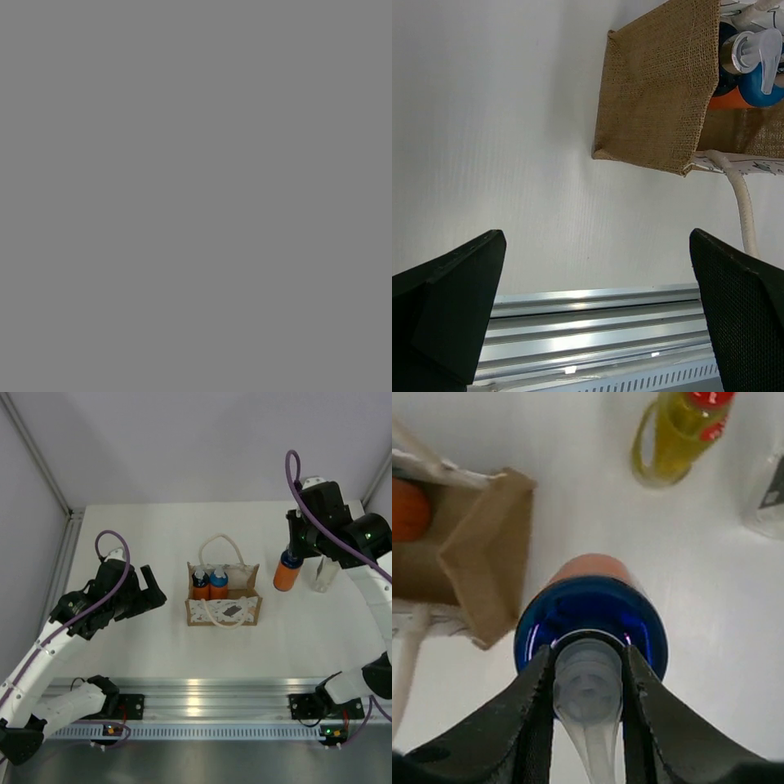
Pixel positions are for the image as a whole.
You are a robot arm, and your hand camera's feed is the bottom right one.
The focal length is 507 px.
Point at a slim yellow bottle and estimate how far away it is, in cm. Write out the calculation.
Pixel: (682, 420)
Opposite edges: (655, 400), (718, 439)
Size in pixels = sqrt((718 - 655)^2 + (439 - 400)^2) = 74 px
Physical size: about 4.8 cm
Depth = focal length * physical size / size in pixels = 507 * 4.8 / 74 = 32.9 cm
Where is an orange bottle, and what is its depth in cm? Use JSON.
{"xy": [588, 606], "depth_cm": 17.4}
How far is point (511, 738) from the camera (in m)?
0.08
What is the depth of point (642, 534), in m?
0.48
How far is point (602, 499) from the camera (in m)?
0.47
